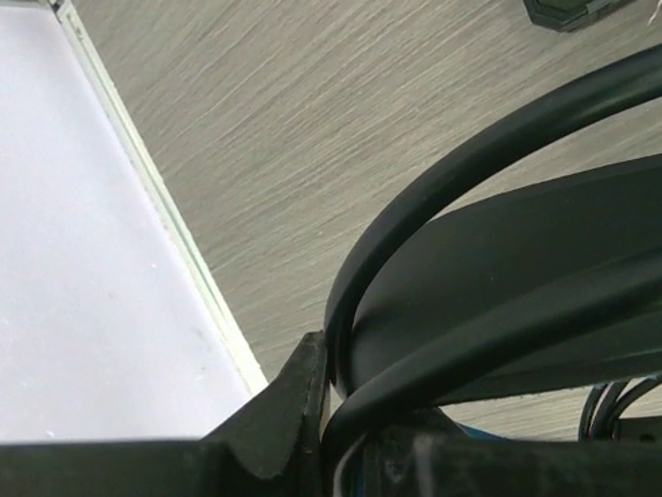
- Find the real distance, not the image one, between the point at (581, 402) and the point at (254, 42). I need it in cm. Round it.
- about 37 cm
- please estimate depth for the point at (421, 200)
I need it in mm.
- about 94 mm
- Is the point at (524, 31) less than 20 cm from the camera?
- no
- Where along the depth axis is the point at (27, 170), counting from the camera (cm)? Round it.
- about 57 cm
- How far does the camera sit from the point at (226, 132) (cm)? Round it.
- about 51 cm
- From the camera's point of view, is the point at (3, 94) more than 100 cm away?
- no
